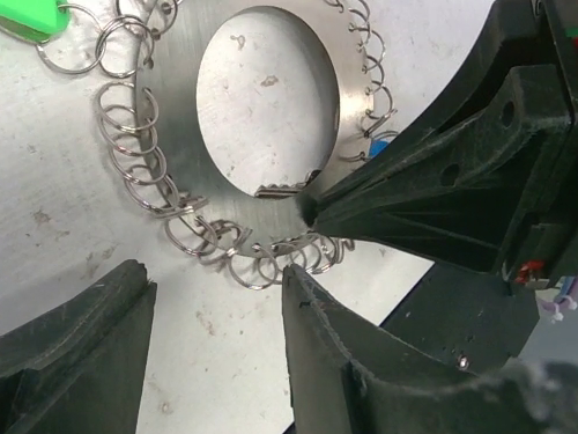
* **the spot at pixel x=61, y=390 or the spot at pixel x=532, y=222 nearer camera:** The spot at pixel x=61, y=390.
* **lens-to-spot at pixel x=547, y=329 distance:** 0.49 meters.
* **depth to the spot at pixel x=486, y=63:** 0.18 meters.
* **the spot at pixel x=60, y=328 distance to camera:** 0.09 meters.
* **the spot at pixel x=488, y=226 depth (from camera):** 0.20 meters.
